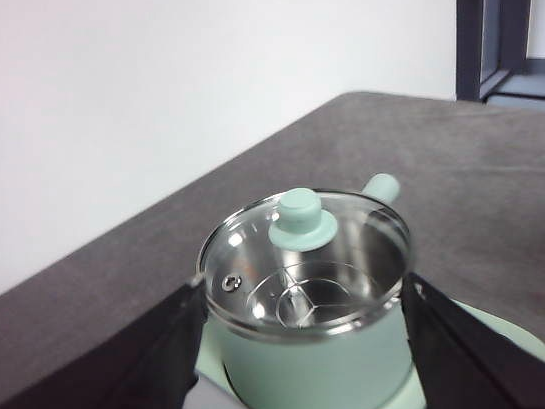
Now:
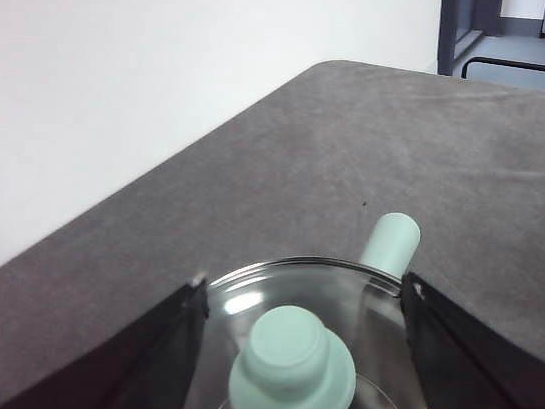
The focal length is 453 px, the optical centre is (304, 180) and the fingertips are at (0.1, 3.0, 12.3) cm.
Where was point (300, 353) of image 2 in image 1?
[305, 204]
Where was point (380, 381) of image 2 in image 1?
[369, 273]
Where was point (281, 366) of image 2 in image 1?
[295, 207]
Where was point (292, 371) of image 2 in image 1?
[301, 210]
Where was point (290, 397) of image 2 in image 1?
[300, 229]
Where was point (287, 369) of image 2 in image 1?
[298, 209]
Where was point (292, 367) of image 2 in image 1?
[301, 208]
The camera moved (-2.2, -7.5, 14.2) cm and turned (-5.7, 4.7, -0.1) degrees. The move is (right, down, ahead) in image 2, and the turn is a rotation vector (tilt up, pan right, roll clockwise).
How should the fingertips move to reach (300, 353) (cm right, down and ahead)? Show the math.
Match in image 1: (305, 204)
Lens distortion: small
Corrected for the turn = (305, 204) rotated by (5.7, -4.7, 0.1) degrees = (268, 159)
Parallax in y = 159 - 353 = -194 px
Pixels from centre = 159 - 180 = -21 px
Depth = (focal length * move down - pixels from centre * move ahead) / parallax = (453 * (-7.5) - (-21) * 14.2) / (-194) = (-3397.5 - (-298.2)) / (-194) = -3099.3 / (-194) = 16.0 cm
Right of the camera = (x - centre x) * depth / focal length = (300 - 304) * 16.0 / 453 = -0.1 cm
Down from the camera = (y - centre y) * depth / focal length = (353 - 180) * 16.0 / 453 = 6.1 cm
From the fingertips = (right, down, depth) - fingertips = (-0.1, 6.1, 16.0) - (0.1, 3.0, 12.3) = (-0.2, 3.1, 3.7) cm
Between the fingers? no
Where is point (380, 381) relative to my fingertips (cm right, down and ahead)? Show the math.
Match in image 1: (369, 273)
Lens distortion: small
Corrected for the turn = (369, 273) rotated by (5.7, -4.7, 0.1) degrees = (331, 226)
Parallax in y = 226 - 381 = -155 px
Pixels from centre = 226 - 180 = 46 px
Depth = (focal length * move down - pixels from centre * move ahead) / parallax = (453 * (-7.5) - 46 * 14.2) / (-155) = (-3397.5 - 653.2) / (-155) = -4050.7 / (-155) = 26.1 cm
Right of the camera = (x - centre x) * depth / focal length = (380 - 304) * 26.1 / 453 = 4.4 cm
Down from the camera = (y - centre y) * depth / focal length = (381 - 180) * 26.1 / 453 = 11.6 cm
From the fingertips = (right, down, depth) - fingertips = (4.4, 11.6, 26.1) - (0.1, 3.0, 12.3) = (4.3, 8.6, 13.8) cm
Between the fingers? no
